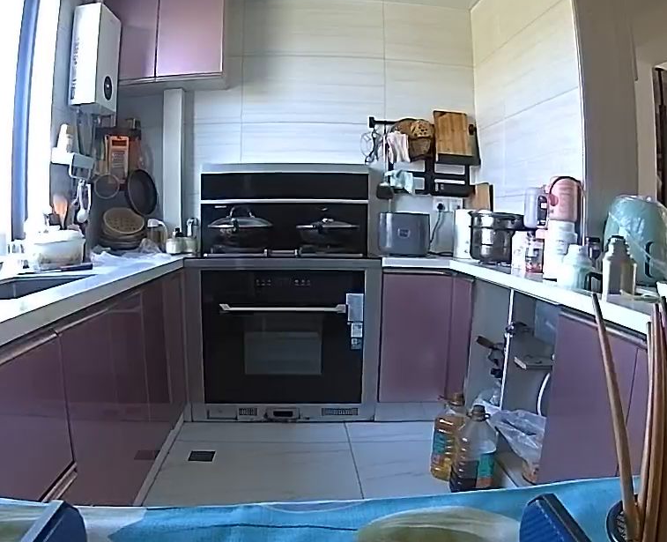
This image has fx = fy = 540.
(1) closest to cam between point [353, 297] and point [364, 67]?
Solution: Point [353, 297]
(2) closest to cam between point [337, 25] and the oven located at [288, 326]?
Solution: The oven located at [288, 326]
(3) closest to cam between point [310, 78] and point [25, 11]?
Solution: Point [25, 11]
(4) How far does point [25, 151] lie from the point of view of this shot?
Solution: 6.7 ft
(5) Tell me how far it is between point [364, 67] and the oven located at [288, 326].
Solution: 5.0 ft
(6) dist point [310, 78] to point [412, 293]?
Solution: 4.4 ft
